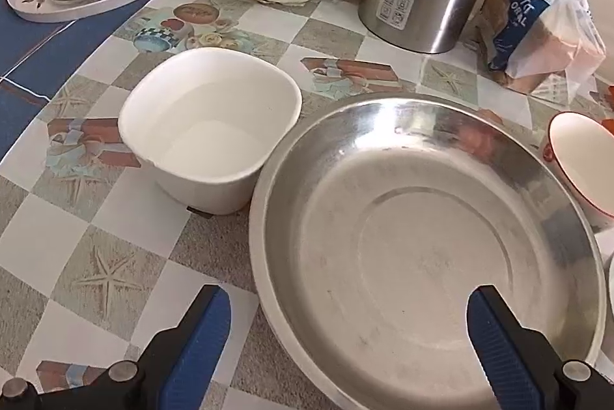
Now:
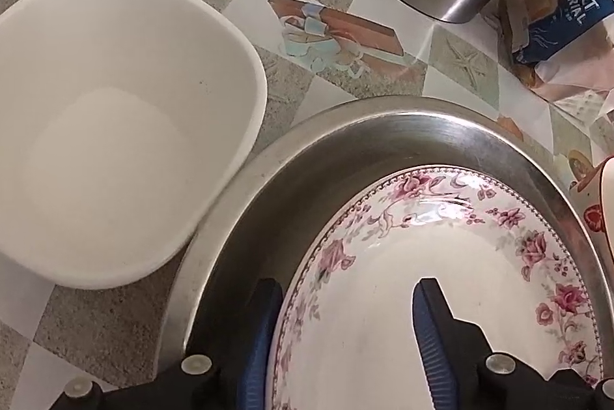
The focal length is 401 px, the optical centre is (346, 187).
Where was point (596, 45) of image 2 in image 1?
[539, 37]
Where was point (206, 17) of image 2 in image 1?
[265, 68]
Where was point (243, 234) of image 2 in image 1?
[295, 157]
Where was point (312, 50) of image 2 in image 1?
[333, 86]
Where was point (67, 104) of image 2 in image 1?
[184, 130]
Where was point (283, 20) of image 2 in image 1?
[312, 71]
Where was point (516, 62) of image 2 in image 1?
[491, 69]
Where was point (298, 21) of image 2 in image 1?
[322, 71]
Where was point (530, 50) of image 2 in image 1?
[498, 58]
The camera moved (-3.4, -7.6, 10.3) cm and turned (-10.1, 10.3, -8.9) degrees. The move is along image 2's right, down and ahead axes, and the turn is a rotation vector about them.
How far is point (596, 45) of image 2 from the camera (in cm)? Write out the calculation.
Same point in image 1: (539, 37)
Lens distortion: too large to triangulate
Estimated depth ≈ 24.7 cm
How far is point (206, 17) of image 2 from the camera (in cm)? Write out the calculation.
Same point in image 1: (265, 68)
Lens distortion: too large to triangulate
Estimated depth ≈ 13.1 cm
